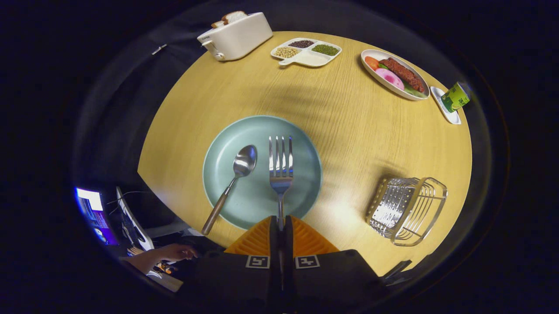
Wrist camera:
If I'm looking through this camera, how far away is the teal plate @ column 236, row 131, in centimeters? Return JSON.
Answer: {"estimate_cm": 23.6}
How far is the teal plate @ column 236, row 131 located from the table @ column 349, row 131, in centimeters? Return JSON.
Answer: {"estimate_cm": 19.8}
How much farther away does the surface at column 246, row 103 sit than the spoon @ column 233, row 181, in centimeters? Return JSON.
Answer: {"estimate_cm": 3.7}
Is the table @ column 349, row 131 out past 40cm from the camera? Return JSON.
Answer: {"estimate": false}
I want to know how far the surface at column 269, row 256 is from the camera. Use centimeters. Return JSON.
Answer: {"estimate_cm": 7.0}
